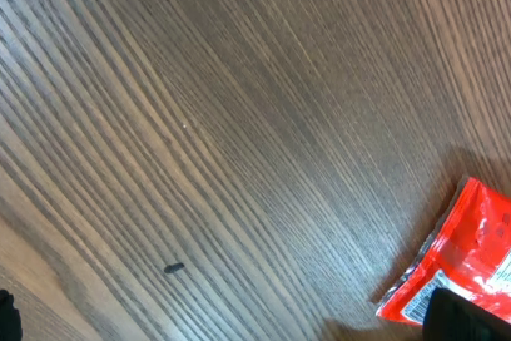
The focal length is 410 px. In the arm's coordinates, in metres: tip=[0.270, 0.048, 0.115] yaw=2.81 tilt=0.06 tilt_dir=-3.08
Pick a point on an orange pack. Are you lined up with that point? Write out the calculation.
Orange pack: at (499, 255)
Going straight down, the gripper lands at: (208, 128)
Gap right in the picture: about 0.172 m
Gap up in the picture: about -0.075 m
Picture right, in the arm's axes = (cos(yaw), sin(yaw)) = (cos(2.81), sin(2.81)) = (-0.946, 0.326)
Picture up, in the arm's axes = (-sin(yaw), cos(yaw)) = (-0.326, -0.946)
Move = gap right * picture right + gap up * picture up = 0.172 * (-0.946, 0.326) + (-0.075) * (-0.326, -0.946) = (-0.138, 0.127) m
Target = tip + move = (0.270, 0.048) + (-0.138, 0.127) = (0.132, 0.175) m
Length of the move = sqrt((-0.138)^2 + 0.127^2) = 0.188 m
Lined up (within 0.02 m)? 0.188 >= 0.02, so no
